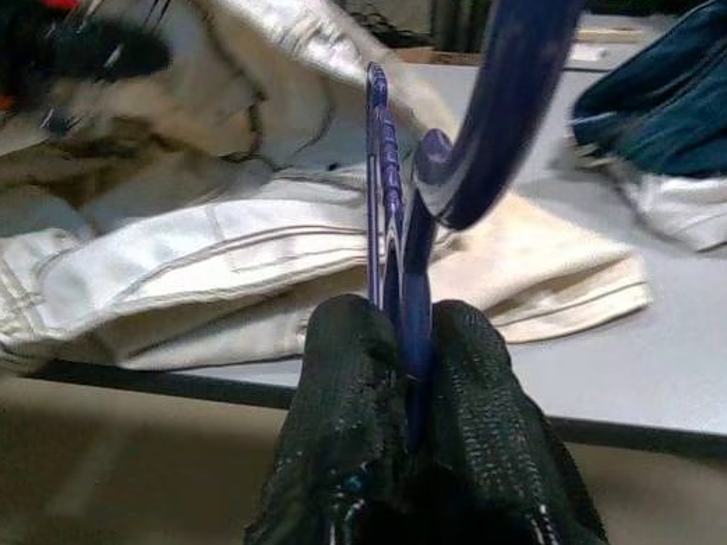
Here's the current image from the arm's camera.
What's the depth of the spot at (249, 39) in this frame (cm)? 30.2
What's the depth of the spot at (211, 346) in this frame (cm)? 27.5
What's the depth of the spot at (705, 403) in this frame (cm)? 26.5
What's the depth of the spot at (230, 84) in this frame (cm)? 33.1
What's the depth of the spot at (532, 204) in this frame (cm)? 43.3
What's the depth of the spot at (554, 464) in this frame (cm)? 6.1
